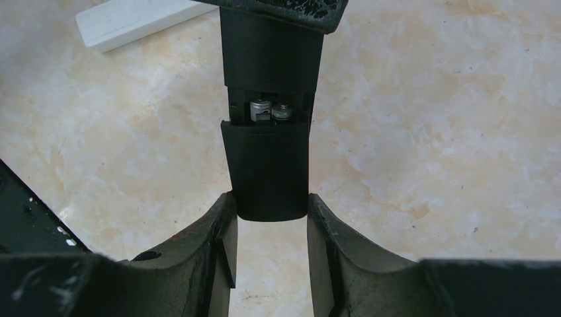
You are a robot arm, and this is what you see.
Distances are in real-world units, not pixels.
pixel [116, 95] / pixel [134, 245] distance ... 6.3 inches
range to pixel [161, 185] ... 11.7 inches
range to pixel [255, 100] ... 4.7 inches
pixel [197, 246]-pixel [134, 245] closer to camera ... pixel [197, 246]
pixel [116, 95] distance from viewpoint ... 11.7 inches
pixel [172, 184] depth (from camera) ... 11.7 inches
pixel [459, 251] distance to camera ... 11.1 inches
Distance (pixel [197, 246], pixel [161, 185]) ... 9.4 inches
